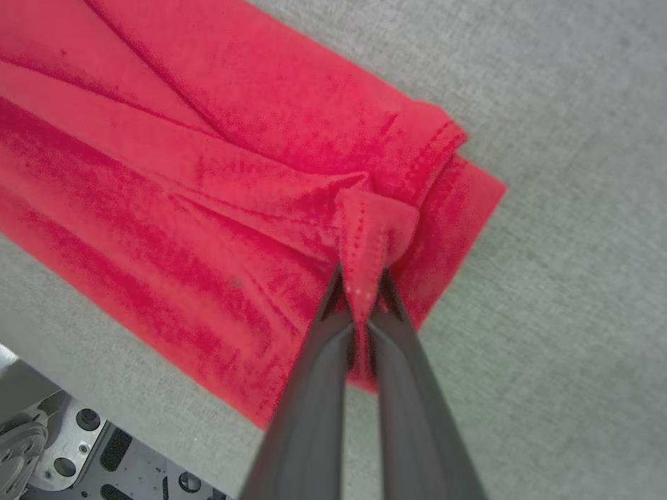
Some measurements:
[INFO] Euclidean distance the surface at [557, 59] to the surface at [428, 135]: 48 mm.
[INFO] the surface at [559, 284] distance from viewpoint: 110 mm.
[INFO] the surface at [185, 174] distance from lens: 112 mm.
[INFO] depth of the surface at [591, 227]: 106 mm.
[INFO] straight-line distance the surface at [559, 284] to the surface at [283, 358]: 96 mm.
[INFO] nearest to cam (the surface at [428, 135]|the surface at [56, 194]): The surface at [428, 135].
